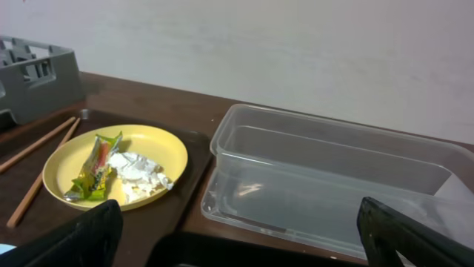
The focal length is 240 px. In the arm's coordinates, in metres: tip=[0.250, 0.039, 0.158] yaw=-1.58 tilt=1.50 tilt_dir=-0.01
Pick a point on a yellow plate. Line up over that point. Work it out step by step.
Yellow plate: at (159, 144)
Going straight down, the gripper lands: below the picture
Error right in the picture ≈ -0.118 m
Error up in the picture ≈ 0.279 m
Picture right, in the arm's axes = (cos(yaw), sin(yaw)) = (cos(-1.58), sin(-1.58)) = (-0.009, -1.000)
Picture up, in the arm's axes = (-sin(yaw), cos(yaw)) = (1.000, -0.009)
Move = error right × picture right + error up × picture up = -0.118 × (-0.009, -1.000) + 0.279 × (1.000, -0.009) = (0.280, 0.115) m
Target = tip + move = (0.250, 0.039) + (0.280, 0.115) = (0.530, 0.154) m
Length of the move = √(0.280² + 0.115²) = 0.303 m
Lined up to begin with (within 0.02 m)? 0.303 ≥ 0.02, so no
